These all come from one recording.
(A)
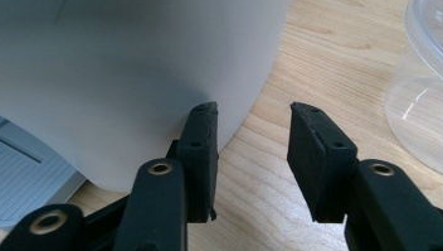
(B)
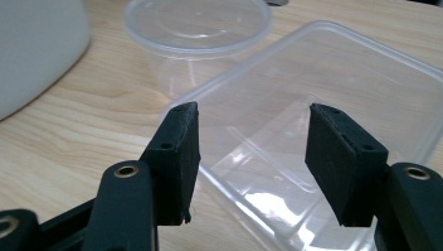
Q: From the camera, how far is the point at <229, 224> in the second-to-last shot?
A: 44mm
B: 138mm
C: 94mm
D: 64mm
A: B
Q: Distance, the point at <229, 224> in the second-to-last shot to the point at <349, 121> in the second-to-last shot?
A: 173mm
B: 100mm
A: B
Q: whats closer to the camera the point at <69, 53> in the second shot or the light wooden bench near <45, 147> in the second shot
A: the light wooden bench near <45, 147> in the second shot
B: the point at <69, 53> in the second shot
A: A
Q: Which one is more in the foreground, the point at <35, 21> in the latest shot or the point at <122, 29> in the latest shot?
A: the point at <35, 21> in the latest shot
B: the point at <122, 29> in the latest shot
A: A
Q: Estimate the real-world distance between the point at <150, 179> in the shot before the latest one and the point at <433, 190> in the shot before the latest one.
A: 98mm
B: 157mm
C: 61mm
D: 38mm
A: B
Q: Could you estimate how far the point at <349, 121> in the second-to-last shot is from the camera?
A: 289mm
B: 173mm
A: B
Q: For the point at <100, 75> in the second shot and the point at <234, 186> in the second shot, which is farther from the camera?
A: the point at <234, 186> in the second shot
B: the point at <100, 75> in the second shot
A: B
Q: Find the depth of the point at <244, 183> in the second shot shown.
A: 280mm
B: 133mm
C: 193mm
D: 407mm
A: C
